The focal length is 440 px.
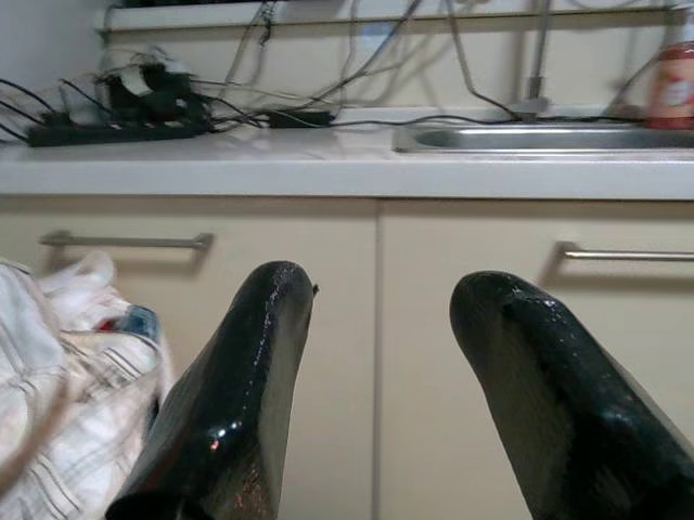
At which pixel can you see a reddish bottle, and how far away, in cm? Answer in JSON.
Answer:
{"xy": [675, 65], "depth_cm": 66.1}

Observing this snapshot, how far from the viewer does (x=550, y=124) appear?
2.513 feet

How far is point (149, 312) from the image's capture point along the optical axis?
1.390 feet

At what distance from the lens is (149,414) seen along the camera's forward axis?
0.322 m

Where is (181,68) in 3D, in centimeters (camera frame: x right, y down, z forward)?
(-31.6, -35.5, 83.5)

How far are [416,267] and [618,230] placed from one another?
0.611ft

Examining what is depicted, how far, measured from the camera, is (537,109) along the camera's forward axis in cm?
80.0

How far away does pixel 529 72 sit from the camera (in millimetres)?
788

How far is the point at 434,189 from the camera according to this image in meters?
0.407

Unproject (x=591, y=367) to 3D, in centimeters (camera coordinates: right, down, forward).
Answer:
(3.4, 1.6, 6.1)

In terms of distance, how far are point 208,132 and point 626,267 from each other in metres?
0.659

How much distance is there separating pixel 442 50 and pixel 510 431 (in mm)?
834

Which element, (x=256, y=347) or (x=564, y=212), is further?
(x=564, y=212)

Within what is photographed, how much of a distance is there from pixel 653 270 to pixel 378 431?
1.102 ft

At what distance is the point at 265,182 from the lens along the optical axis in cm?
43.2

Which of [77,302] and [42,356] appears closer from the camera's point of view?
[42,356]

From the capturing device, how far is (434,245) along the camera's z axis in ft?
1.428

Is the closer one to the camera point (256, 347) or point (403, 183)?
point (256, 347)
